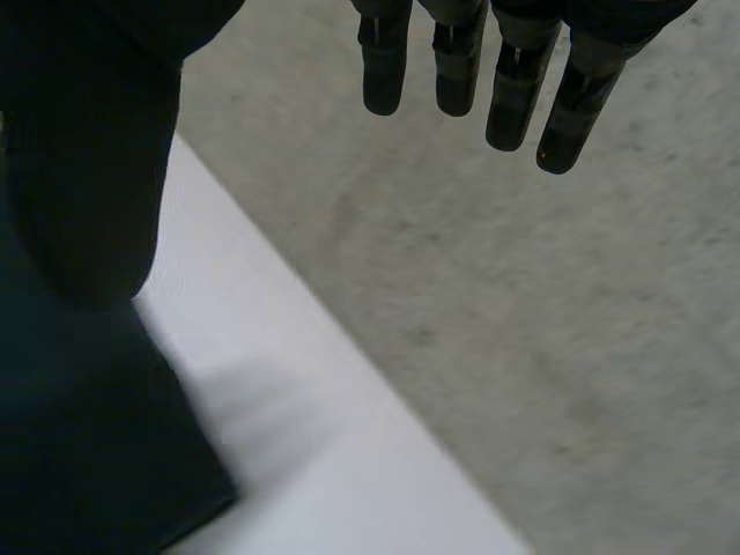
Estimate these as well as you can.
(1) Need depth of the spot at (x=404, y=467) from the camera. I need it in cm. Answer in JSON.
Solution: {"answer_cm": 47.0}
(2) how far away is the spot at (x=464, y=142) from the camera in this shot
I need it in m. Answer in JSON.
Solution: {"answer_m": 0.543}
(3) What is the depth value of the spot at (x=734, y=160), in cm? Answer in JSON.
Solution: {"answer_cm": 45.5}
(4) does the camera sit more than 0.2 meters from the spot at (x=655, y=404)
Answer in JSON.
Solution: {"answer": true}
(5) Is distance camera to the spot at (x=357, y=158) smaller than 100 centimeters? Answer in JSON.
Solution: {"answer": true}
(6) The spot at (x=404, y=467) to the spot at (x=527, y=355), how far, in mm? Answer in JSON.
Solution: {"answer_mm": 188}
